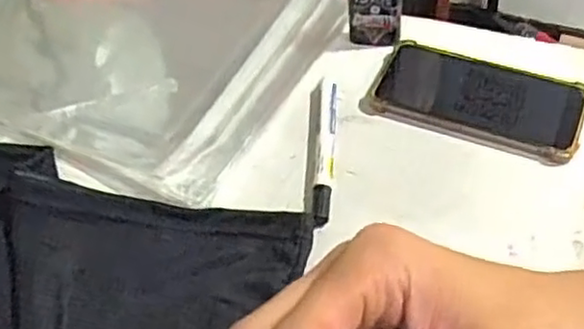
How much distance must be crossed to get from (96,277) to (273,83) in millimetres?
216

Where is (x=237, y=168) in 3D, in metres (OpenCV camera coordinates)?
(-0.042, 0.003, 0.532)

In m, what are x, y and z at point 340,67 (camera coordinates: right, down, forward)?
(0.042, -0.084, 0.596)

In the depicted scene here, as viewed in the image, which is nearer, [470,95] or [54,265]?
[54,265]

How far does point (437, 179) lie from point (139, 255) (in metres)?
0.223

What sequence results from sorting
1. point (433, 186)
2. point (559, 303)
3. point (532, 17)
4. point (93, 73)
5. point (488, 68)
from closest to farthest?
point (559, 303) < point (433, 186) < point (488, 68) < point (93, 73) < point (532, 17)

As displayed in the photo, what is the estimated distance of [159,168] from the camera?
0.522 meters

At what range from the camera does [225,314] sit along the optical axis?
44.9 centimetres

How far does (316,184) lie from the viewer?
1.650ft

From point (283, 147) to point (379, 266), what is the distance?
1.157 feet

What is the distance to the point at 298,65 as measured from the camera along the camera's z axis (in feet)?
1.966

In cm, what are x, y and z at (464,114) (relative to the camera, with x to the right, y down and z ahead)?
(13.6, -3.9, 53.4)

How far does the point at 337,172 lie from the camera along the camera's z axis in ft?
1.706

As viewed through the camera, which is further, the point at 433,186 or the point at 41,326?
the point at 433,186

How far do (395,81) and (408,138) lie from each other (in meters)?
0.062

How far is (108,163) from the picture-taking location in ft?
1.779

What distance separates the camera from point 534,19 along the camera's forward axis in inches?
69.48

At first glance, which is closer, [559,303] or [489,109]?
[559,303]

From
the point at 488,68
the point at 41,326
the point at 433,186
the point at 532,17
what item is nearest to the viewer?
the point at 41,326

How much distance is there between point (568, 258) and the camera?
46.3cm

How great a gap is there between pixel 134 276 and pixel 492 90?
1.012 ft

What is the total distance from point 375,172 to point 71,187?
22.7 cm

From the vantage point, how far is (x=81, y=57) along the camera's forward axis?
109.0 cm
